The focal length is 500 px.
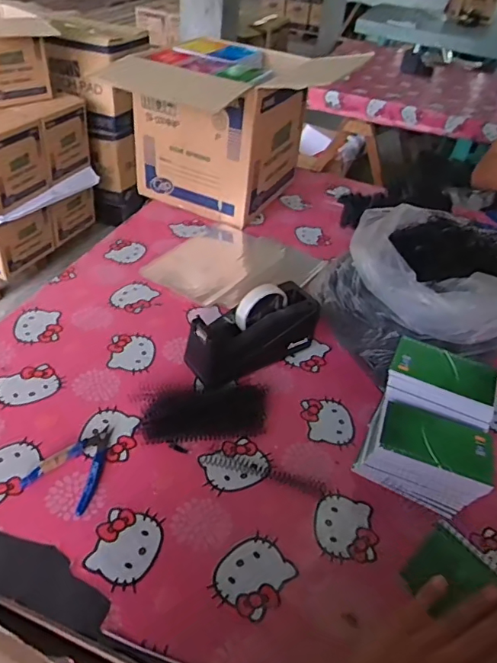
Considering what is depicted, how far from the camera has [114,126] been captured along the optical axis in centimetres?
241.1

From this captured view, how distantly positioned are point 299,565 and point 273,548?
0.034 metres

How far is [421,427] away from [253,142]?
653 millimetres

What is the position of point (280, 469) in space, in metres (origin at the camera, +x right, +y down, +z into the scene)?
(0.041, 0.178, 0.644)

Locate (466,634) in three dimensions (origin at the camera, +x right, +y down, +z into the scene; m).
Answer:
(0.175, 0.243, 0.398)

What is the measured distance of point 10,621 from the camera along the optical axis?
0.488 meters

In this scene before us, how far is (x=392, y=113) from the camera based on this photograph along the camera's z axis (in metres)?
2.096

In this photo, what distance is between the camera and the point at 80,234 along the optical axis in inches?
102.27

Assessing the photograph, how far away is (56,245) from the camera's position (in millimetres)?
2351

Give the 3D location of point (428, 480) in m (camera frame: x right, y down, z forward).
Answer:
(0.220, 0.181, 0.605)

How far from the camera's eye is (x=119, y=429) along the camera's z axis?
662 mm

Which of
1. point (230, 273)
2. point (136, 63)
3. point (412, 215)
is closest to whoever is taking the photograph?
point (412, 215)

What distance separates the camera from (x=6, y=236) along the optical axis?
2044 millimetres

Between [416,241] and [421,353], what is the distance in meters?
0.188

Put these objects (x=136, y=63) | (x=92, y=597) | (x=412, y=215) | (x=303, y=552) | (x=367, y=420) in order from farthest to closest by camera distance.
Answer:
(x=136, y=63) > (x=412, y=215) > (x=367, y=420) > (x=303, y=552) > (x=92, y=597)

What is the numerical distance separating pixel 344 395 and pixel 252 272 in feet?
1.654

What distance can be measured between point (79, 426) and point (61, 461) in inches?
2.44

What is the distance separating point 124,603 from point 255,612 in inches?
5.27

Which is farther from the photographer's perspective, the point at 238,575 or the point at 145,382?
the point at 145,382

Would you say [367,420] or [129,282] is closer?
[367,420]

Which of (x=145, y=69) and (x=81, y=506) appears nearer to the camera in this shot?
(x=81, y=506)

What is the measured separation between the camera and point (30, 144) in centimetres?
200.8

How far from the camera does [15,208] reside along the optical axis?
2022 mm
